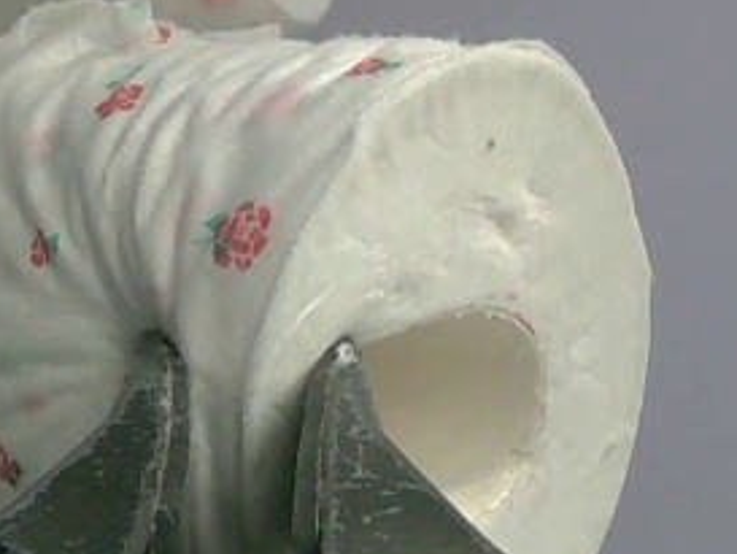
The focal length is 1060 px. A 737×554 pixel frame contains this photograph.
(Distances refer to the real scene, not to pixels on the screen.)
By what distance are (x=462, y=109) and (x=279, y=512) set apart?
2.33 inches

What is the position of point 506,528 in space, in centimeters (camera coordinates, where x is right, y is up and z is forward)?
(2.3, -4.1, 17.7)

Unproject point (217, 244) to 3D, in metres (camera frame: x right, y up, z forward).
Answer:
(-0.019, 0.004, 0.134)

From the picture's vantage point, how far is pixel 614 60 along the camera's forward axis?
1.434 ft

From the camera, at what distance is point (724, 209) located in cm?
43.1

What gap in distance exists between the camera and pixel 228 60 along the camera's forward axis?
0.151m

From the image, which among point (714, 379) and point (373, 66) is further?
point (714, 379)

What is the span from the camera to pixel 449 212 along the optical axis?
5.85 inches

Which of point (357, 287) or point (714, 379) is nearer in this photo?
point (357, 287)

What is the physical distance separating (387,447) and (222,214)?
42 mm

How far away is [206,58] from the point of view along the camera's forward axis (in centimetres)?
15.4

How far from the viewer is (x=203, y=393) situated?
5.24 inches

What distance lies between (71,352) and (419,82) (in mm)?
63

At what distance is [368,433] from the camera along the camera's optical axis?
0.113 metres

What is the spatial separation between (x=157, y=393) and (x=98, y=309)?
33 millimetres

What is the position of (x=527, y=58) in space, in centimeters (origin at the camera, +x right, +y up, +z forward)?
(2.3, 3.1, 15.2)

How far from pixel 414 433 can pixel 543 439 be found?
0.023m

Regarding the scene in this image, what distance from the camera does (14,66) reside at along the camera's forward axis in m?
0.168

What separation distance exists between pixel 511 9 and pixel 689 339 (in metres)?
0.156

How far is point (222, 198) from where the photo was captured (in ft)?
0.445

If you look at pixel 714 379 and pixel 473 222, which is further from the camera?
pixel 714 379
